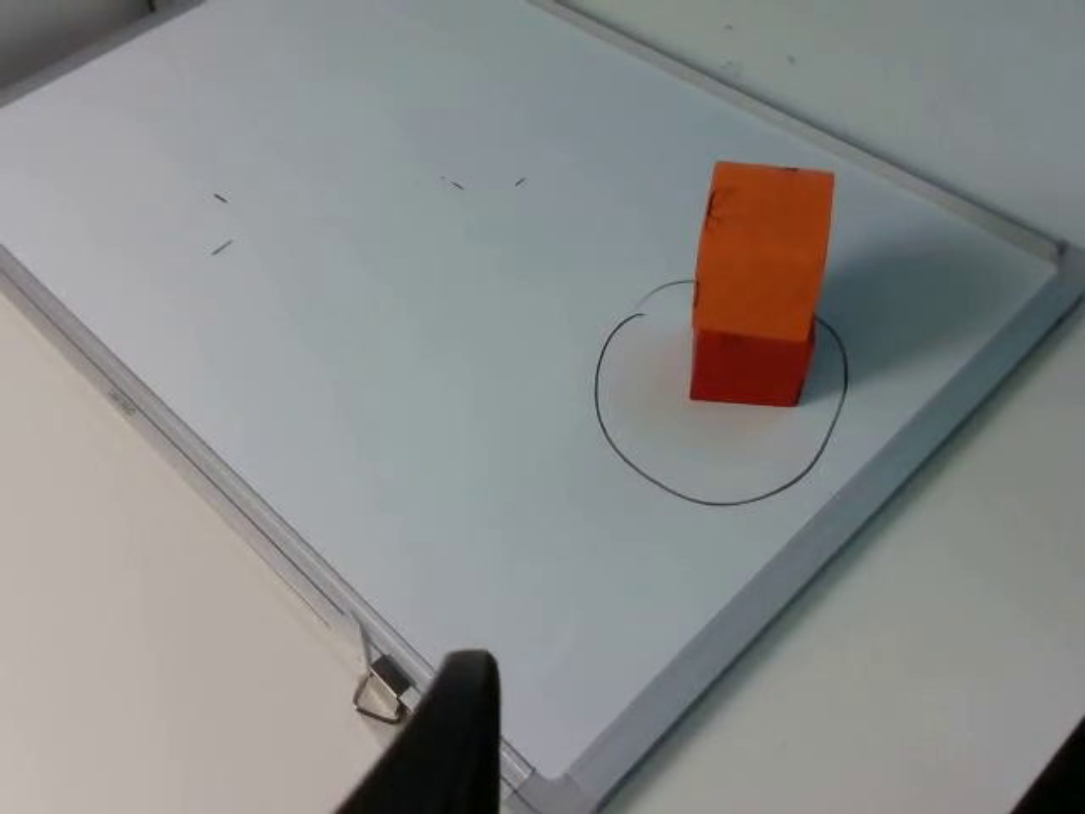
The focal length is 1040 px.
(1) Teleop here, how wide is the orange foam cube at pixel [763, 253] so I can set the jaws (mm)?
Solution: The orange foam cube at pixel [763, 253]: about 49 millimetres.
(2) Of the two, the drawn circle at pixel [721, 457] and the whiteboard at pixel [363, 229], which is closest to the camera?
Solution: That's the drawn circle.
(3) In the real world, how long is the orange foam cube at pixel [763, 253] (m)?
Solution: 0.108 metres end to end.
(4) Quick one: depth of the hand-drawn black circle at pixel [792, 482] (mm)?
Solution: Maybe 457 millimetres.
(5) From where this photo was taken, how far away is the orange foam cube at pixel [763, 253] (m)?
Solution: That's 0.408 metres.
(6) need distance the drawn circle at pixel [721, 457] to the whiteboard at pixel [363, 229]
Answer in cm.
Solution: About 24.5 centimetres.
